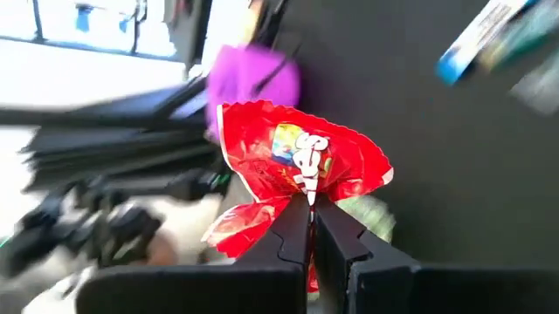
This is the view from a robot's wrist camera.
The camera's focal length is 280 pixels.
foreground pick, the surface at column 251, row 110 vs the surface at column 389, row 92 = The surface at column 251, row 110
z offset the surface at column 244, row 64 from the surface at column 331, row 283 = 38.3 centimetres
the surface at column 56, row 83 camera depth = 280.7 centimetres
the surface at column 195, row 63 observed depth = 101.5 centimetres
Euclidean the surface at column 56, row 83–the surface at column 389, row 92 = 351.2 centimetres
the surface at column 58, row 93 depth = 282.2 centimetres
est. distance the surface at column 244, row 64 to the surface at column 58, row 93 = 328.4 centimetres
